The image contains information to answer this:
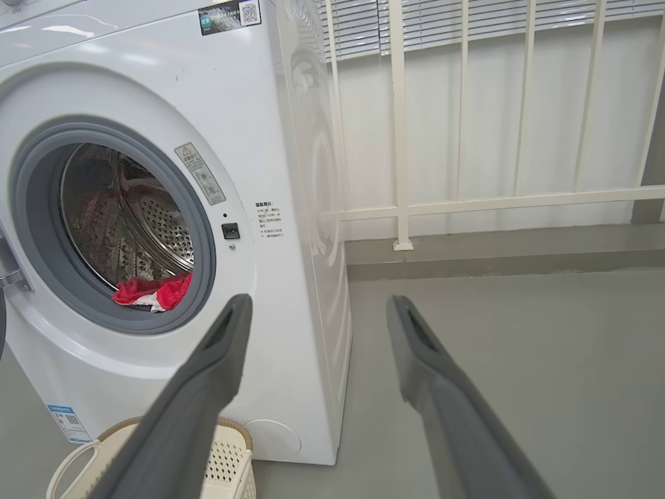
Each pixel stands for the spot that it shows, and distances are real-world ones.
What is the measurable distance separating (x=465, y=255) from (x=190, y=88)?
1.153 m

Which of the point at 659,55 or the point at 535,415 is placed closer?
the point at 535,415

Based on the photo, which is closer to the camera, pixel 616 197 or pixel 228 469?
pixel 228 469

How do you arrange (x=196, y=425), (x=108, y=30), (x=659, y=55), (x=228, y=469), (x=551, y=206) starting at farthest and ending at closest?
(x=551, y=206), (x=659, y=55), (x=228, y=469), (x=108, y=30), (x=196, y=425)

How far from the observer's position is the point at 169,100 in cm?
39.3

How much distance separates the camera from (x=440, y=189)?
1.471m

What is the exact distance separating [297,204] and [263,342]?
0.711ft

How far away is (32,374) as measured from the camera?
604 millimetres

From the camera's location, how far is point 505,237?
143.1cm

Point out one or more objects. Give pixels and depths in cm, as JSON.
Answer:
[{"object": "white railing", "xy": [398, 138], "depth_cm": 130.0}]

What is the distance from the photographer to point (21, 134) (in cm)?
44.9

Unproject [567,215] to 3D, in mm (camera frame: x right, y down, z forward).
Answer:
(962, -139, 1464)

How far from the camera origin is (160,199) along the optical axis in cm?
84.8

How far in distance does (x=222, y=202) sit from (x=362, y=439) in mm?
545

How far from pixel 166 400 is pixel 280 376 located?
0.490 metres

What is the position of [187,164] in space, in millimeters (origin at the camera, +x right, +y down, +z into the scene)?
(-190, -110, 437)

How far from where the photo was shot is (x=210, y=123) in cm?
39.8

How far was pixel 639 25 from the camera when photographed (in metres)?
1.162
